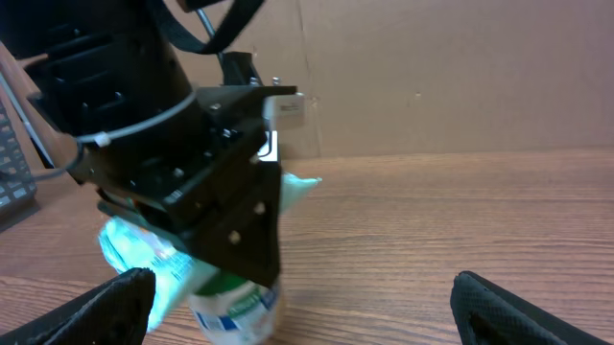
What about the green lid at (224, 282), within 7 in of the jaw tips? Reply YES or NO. YES
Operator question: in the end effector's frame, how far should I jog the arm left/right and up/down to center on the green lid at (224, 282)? left by 1.8 in; down by 2.5 in
